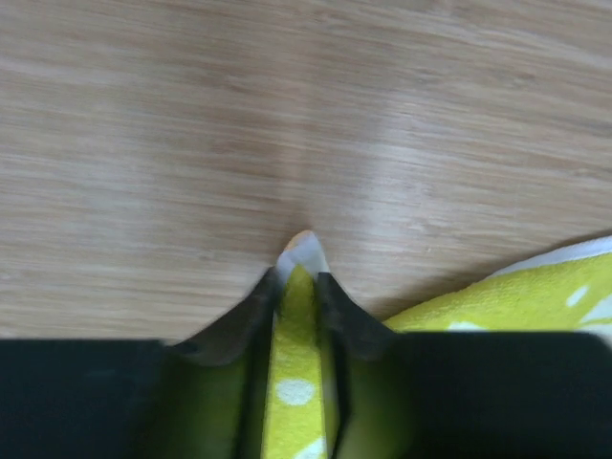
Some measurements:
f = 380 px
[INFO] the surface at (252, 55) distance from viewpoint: 0.12 m
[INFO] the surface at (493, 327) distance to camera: 0.17 m
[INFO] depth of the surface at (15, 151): 0.13 m
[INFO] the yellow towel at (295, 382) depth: 0.16 m
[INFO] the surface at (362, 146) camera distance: 0.14 m
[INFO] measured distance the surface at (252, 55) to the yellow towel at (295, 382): 0.13 m
